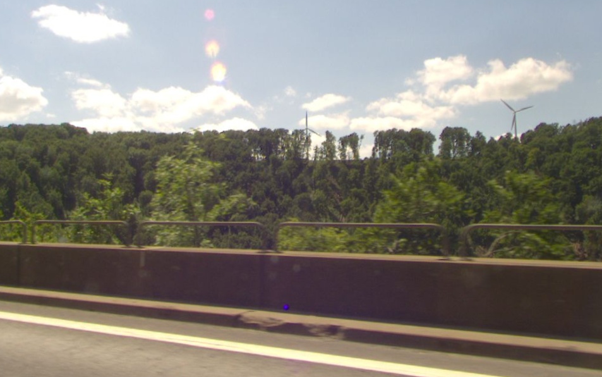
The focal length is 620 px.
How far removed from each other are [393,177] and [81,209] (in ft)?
40.7

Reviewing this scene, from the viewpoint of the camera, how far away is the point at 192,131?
1536cm

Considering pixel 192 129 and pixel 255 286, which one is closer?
pixel 255 286

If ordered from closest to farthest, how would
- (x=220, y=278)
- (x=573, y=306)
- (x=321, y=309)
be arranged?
(x=573, y=306), (x=321, y=309), (x=220, y=278)

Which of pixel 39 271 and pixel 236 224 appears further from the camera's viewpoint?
pixel 39 271

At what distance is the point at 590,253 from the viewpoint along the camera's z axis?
14.9m

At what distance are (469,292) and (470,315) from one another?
0.25m

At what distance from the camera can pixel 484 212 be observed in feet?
49.1

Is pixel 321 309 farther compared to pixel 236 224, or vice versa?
pixel 236 224

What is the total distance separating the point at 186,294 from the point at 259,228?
4.80ft

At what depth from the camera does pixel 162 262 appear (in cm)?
907

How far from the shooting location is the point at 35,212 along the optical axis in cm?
2285

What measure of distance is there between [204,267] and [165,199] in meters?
6.21

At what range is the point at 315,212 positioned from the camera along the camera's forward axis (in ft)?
54.8

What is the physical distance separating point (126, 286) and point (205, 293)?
4.93 feet

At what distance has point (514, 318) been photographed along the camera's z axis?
678 cm

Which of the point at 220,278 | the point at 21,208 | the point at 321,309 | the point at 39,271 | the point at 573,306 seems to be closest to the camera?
the point at 573,306

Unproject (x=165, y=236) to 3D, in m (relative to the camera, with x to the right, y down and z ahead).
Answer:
(-3.55, 1.22, 15.96)

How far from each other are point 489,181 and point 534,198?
109cm

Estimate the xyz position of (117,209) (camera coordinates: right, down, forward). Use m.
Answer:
(-6.60, 0.73, 21.87)

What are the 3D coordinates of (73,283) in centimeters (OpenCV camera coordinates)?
(-375, 150, 992)

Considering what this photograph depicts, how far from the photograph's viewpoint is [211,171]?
1557 centimetres

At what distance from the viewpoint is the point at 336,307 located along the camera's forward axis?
777 centimetres
